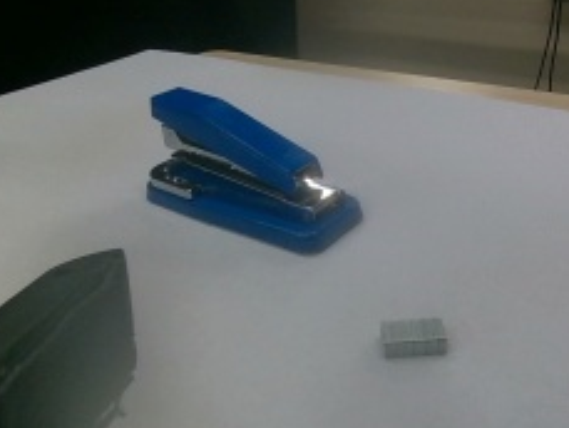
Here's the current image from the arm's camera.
> Any idea how wide the blue stapler at <234, 180> is? Reply in plain English.
The blue stapler at <234, 180>: about 5.7 centimeters.
> Compute the norm of the vector from the small grey block at <411, 337> to the blue stapler at <234, 180>. Reply in plain English.
13.8 centimeters
> Who's farther from the camera here, the blue stapler at <234, 180> or the small grey block at <411, 337>? Reply in plain English.
The blue stapler is further away.
